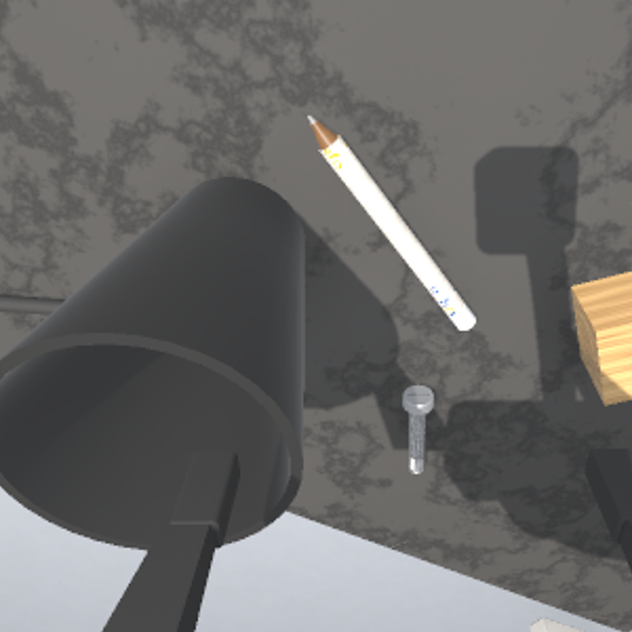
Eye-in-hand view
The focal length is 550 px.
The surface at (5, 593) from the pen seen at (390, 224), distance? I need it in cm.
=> 230.1 centimetres
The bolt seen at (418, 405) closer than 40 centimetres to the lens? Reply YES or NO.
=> YES
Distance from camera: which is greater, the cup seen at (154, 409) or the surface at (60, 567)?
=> the surface at (60, 567)
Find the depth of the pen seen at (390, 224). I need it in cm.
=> 20.9 centimetres
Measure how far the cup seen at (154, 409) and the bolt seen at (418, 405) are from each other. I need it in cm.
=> 12.1 centimetres
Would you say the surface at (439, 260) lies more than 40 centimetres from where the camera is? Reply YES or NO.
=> NO
